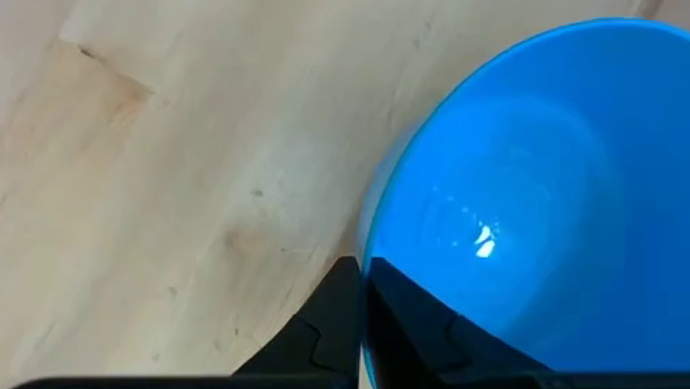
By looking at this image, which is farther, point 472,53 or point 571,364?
point 472,53

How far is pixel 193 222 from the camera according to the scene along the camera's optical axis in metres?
0.17

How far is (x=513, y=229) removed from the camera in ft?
0.50

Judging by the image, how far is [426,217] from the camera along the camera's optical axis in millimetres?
146

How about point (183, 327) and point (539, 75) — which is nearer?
point (539, 75)

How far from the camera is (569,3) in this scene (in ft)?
0.56

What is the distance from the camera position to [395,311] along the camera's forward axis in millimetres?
78

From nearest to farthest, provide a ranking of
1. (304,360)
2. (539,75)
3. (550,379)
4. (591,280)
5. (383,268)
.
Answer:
(550,379) → (304,360) → (383,268) → (539,75) → (591,280)

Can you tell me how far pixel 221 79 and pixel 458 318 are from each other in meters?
0.13

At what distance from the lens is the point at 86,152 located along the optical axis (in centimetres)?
17.0

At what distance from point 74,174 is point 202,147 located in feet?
0.17

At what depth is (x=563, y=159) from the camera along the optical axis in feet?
0.49

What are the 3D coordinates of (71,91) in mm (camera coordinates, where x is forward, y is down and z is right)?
(170, -39, -103)

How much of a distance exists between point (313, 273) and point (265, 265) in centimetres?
1.8

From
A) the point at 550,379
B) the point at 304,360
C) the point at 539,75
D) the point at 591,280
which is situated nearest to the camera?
the point at 550,379

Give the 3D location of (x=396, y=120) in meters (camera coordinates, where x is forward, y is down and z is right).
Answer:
(0.170, -0.027, 0.019)

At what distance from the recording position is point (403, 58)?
17.0 centimetres

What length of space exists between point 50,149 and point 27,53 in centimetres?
3.8

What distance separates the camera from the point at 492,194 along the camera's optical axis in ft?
0.49

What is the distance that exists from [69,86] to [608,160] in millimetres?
191

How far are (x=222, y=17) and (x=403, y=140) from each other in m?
0.08

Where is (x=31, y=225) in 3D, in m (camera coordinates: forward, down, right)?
(0.170, 0.012, -0.120)

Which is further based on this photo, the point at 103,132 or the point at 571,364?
the point at 103,132
